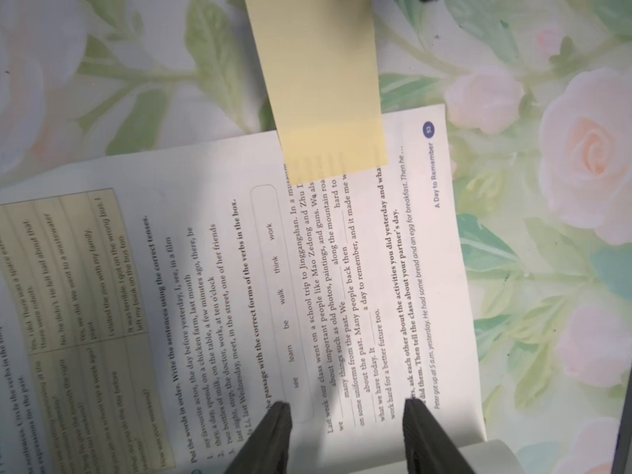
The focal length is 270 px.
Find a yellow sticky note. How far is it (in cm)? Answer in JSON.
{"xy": [314, 36], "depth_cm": 13.1}
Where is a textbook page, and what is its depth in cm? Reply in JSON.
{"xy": [188, 292], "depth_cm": 13.3}
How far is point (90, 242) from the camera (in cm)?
13.0
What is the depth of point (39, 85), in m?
0.13
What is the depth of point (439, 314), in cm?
14.2
